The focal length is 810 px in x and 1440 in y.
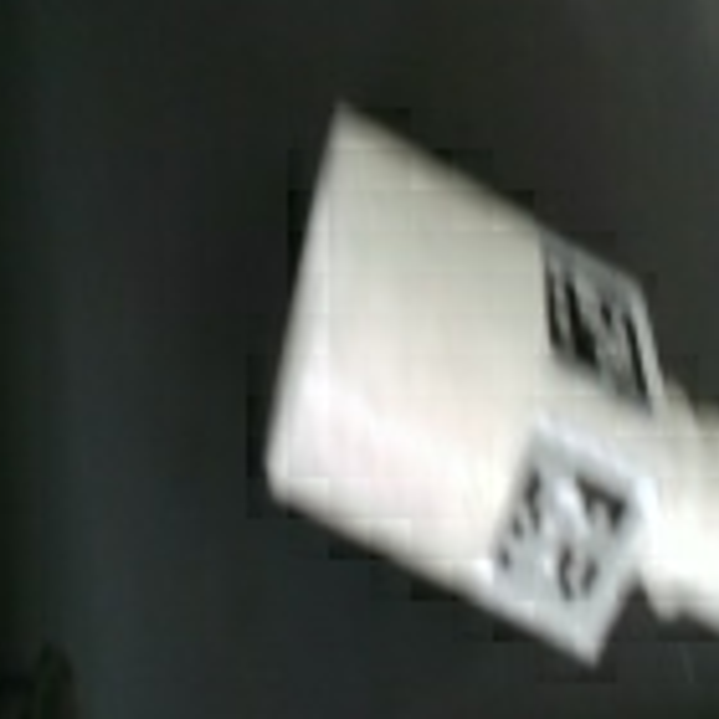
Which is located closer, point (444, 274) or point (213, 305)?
point (444, 274)

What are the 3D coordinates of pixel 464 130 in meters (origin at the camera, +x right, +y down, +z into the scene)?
(0.023, -0.028, 0.176)

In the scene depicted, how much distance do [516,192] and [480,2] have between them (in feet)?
0.081

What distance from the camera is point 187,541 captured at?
17.8 centimetres

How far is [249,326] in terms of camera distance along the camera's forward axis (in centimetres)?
17.5

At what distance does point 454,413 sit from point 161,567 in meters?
0.071

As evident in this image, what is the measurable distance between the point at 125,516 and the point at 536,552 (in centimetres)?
8.7

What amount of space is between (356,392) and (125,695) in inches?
2.87

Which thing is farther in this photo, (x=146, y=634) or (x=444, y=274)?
(x=146, y=634)

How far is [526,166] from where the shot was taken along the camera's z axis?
0.583 feet

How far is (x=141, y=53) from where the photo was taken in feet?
0.552

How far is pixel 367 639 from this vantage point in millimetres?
184

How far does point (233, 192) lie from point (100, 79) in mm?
30

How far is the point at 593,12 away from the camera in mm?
175

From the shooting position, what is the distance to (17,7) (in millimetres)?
165

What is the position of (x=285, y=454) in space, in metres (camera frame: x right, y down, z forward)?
(-0.013, 0.010, 0.148)

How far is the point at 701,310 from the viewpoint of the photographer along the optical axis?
183 mm

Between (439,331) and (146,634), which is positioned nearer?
(439,331)

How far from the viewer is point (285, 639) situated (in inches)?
7.18

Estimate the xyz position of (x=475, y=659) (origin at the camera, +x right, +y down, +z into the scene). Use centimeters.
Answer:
(2.6, 3.8, 18.6)
